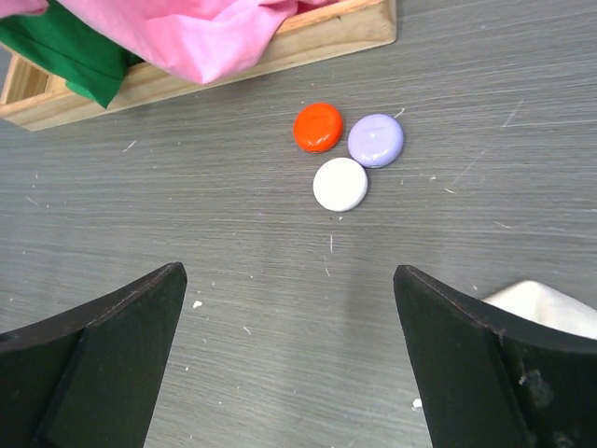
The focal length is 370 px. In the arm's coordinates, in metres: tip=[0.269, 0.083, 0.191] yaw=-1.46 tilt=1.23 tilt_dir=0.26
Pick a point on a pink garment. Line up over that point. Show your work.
Pink garment: pixel (201, 41)
Going straight down, the gripper lands at: (373, 313)
Error right in the image ≈ -0.126 m
Error up in the image ≈ 0.247 m
Image right, in the arm's axes = (cos(yaw), sin(yaw)) = (cos(-1.46), sin(-1.46)) = (0.111, -0.994)
Image up, in the arm's axes = (-sin(yaw), cos(yaw)) = (0.994, 0.111)
Move = error right * image right + error up * image up = -0.126 * (0.111, -0.994) + 0.247 * (0.994, 0.111) = (0.232, 0.153) m
New position = tip + move = (0.269, 0.083) + (0.232, 0.153) = (0.501, 0.236) m
Distance to move = sqrt(0.232^2 + 0.153^2) = 0.278 m
Lined up already (within 0.02 m)? 0.278 >= 0.02, so no
